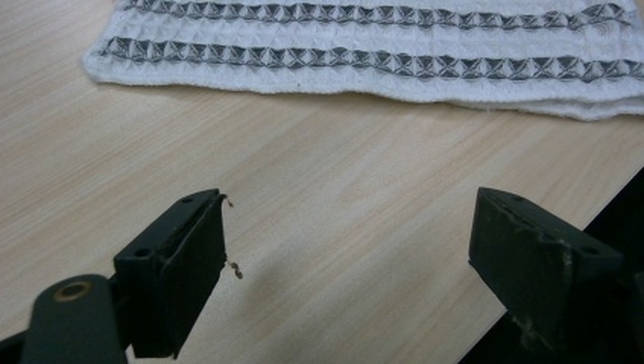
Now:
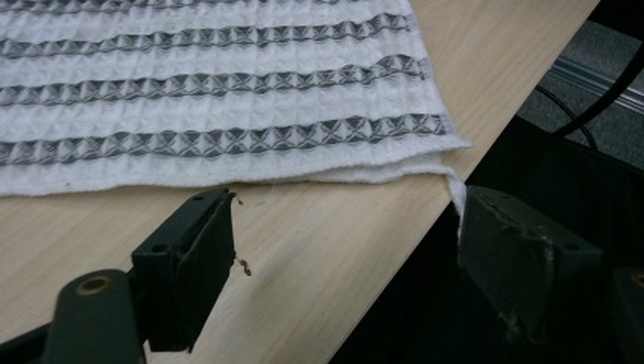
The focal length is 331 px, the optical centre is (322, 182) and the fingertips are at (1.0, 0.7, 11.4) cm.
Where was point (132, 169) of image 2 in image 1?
[356, 78]
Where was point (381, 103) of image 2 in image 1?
[592, 48]
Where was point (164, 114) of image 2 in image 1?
[375, 37]
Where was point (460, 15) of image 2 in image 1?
out of view
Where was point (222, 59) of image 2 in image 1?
out of view
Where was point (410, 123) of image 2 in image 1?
[626, 68]
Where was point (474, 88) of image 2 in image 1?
out of view
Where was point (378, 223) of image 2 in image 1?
[590, 154]
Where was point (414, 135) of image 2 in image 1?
[632, 78]
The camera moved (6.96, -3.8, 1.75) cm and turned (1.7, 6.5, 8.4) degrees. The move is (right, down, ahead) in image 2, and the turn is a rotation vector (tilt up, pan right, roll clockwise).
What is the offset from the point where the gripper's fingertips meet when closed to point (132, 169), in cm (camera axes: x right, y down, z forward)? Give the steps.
In image 1: (356, 78)
Lens distortion: small
Without the rotation = (356, 78) rotated by (-1.7, -6.5, -8.4) degrees = (304, 88)
Shift in x = 304 − 132 = 172 px
Pixels from centre = 304 − 322 = -18 px
Depth = (focal length × move right − pixels from centre × move ahead) / shift = (331 × 6.96 − (-18) × 1.75) / 172 = (2303.76 − (-31.5)) / 172 = 2335.26 / 172 = 13.6 cm
Right of the camera = (x − centre x) × depth / focal length = (132 − 322) × 13.6 / 331 = -7.8 cm
Down from the camera = (y − centre y) × depth / focal length = (169 − 182) × 13.6 / 331 = -0.5 cm
From the fingertips = (right, down, depth) − fingertips = (-7.8, -0.5, 13.6) − (1.0, 0.7, 11.4) = (-8.8, -1.2, 2.2) cm
Is that point where the fingertips would close? no
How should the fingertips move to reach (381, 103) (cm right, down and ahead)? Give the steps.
In image 1: (592, 48)
Lens distortion: small
Without the rotation = (592, 48) rotated by (-1.7, -6.5, -8.4) degrees = (513, 37)
Shift in x = 513 − 381 = 132 px
Pixels from centre = 513 − 322 = 191 px
Depth = (focal length × move right − pixels from centre × move ahead) / shift = (331 × 6.96 − 191 × 1.75) / 132 = (2303.76 − 334.25) / 132 = 1969.51 / 132 = 14.9 cm
Right of the camera = (x − centre x) × depth / focal length = (381 − 322) × 14.9 / 331 = 2.7 cm
Down from the camera = (y − centre y) × depth / focal length = (103 − 182) × 14.9 / 331 = -3.6 cm
From the fingertips = (right, down, depth) − fingertips = (2.7, -3.6, 14.9) − (1.0, 0.7, 11.4) = (1.7, -4.3, 3.5) cm
Is that point where the fingertips would close? no
